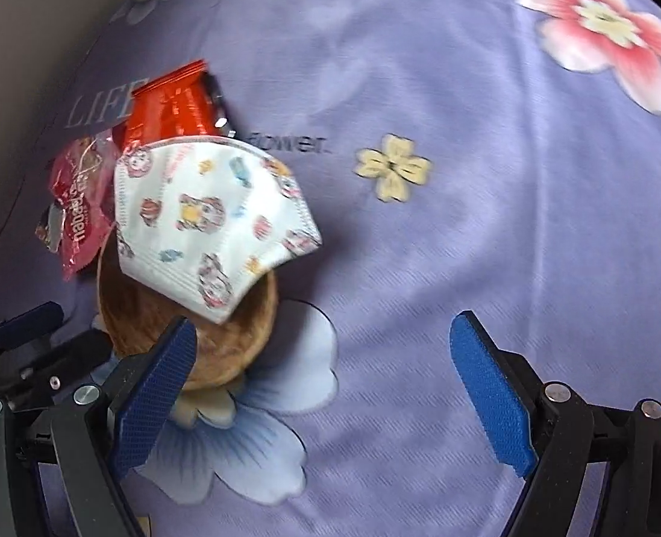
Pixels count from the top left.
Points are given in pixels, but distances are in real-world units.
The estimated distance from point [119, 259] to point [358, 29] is 21cm.
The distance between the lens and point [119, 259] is 17cm.
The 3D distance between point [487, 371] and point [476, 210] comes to 11cm.
